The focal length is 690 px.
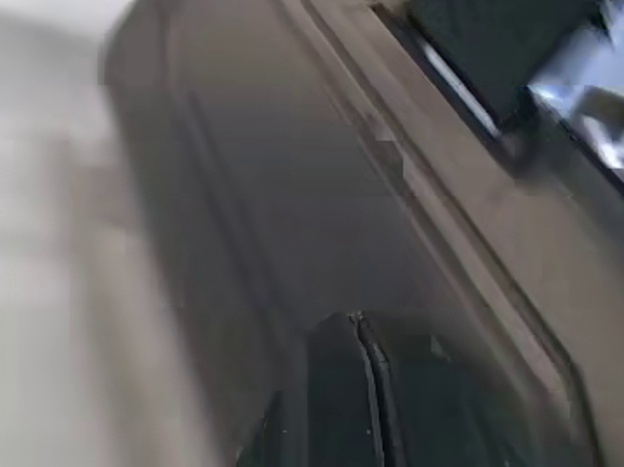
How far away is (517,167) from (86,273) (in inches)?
3.86

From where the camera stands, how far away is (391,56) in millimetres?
139

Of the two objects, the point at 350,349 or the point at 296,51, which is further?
the point at 296,51

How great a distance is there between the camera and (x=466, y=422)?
0.225 ft

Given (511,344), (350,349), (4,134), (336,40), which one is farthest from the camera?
(4,134)

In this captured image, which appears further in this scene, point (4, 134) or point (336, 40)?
point (4, 134)

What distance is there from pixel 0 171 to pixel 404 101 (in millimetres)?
108

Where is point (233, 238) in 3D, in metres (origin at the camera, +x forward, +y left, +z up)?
(0.137, 0.016, -0.001)

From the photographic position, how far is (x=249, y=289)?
0.421ft

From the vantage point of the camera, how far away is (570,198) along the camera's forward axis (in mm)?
110

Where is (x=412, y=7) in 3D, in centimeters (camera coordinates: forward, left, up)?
(14.2, -2.0, 4.5)

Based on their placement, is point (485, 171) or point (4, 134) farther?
point (4, 134)

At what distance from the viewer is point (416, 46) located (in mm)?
138

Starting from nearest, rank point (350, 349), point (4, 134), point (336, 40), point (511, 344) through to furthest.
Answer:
point (350, 349)
point (511, 344)
point (336, 40)
point (4, 134)

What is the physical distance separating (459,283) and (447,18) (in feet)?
0.187

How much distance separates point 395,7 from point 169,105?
0.063 meters

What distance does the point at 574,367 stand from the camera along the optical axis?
0.314 feet

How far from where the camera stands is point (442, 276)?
0.110 metres

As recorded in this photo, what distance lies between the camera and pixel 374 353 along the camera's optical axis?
0.077 meters

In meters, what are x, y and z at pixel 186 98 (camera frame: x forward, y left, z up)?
(0.170, 0.031, 0.033)

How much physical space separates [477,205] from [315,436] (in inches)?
2.41

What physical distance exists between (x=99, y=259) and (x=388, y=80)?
7.8 cm

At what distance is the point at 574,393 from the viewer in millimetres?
94
